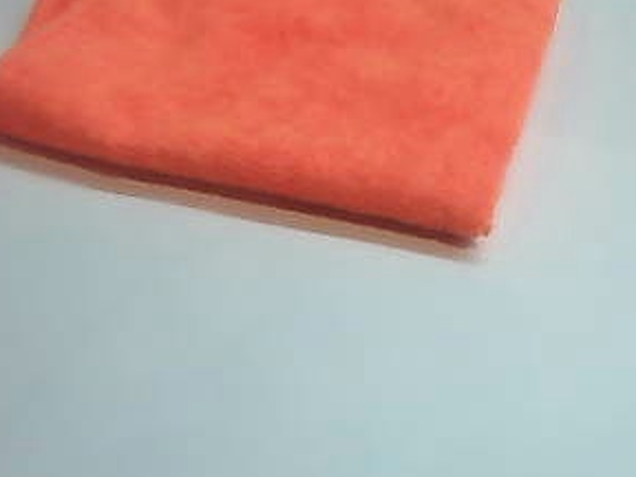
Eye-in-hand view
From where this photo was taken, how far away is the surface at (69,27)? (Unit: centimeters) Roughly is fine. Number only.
33
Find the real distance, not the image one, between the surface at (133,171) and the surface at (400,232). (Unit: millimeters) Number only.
80
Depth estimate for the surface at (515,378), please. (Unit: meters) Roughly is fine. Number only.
0.26
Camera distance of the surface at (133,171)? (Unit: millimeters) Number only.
307
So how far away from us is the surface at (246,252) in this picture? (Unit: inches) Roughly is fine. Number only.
11
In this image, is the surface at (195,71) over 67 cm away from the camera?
no
